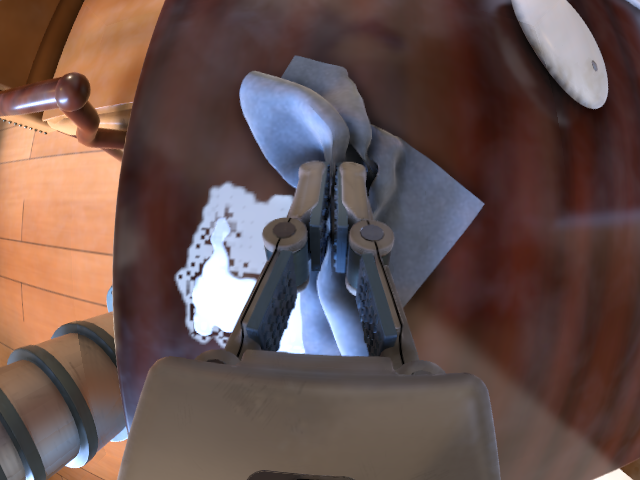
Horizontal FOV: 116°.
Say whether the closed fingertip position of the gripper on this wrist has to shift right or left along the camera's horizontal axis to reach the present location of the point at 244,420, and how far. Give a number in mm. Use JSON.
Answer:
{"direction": "left", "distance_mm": 18}

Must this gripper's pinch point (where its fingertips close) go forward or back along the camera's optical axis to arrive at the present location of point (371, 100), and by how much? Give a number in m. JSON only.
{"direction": "forward", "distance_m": 0.020}

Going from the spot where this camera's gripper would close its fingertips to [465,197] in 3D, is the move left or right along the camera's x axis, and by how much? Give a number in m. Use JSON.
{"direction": "right", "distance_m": 0.069}

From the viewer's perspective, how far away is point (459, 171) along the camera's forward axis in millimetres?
152

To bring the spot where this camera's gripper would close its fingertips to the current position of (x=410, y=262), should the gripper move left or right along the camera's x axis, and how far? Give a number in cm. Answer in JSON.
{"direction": "right", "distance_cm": 3.9}

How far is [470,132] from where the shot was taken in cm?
15.2

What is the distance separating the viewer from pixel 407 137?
15.4 cm

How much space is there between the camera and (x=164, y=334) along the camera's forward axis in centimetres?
16.1

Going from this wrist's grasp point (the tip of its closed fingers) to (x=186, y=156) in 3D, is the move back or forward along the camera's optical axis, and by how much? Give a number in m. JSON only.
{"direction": "forward", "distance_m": 0.025}

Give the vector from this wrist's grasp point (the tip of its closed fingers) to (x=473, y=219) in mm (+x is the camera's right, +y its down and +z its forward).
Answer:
(74, 6, 14)

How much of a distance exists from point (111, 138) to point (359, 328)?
0.540 meters

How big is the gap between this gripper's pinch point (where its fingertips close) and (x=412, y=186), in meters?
0.045

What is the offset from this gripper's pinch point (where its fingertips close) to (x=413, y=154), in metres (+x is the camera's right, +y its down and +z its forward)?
(0.042, -0.027, 0.016)

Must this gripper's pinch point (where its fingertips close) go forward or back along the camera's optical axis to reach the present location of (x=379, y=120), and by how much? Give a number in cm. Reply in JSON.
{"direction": "forward", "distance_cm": 1.9}

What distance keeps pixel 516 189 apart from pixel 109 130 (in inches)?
22.82

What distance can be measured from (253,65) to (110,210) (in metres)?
1.071

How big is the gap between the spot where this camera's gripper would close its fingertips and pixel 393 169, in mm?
35

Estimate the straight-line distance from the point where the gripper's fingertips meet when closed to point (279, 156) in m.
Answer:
0.038

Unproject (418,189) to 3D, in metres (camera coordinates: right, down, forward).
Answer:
(0.049, -0.025, 0.151)

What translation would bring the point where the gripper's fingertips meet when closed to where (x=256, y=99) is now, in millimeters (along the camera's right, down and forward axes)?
(-35, -49, 1)
